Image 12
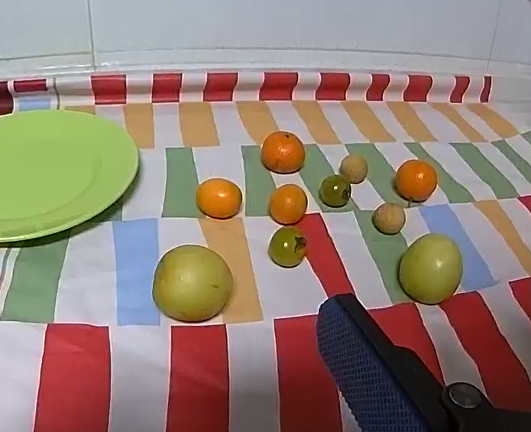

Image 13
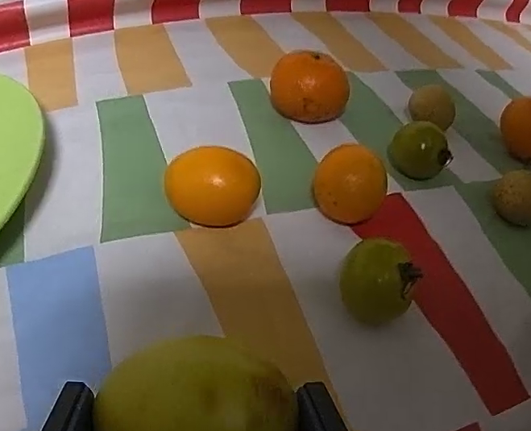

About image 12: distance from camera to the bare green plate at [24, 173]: 39.7 cm.
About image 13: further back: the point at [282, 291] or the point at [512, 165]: The point at [512, 165].
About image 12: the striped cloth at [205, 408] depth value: 25.4 cm.
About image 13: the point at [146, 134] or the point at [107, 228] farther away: The point at [146, 134].
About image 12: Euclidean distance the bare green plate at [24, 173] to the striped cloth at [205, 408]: 28.4 cm.
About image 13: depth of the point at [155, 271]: 18.2 cm.
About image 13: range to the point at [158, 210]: 20.6 cm.
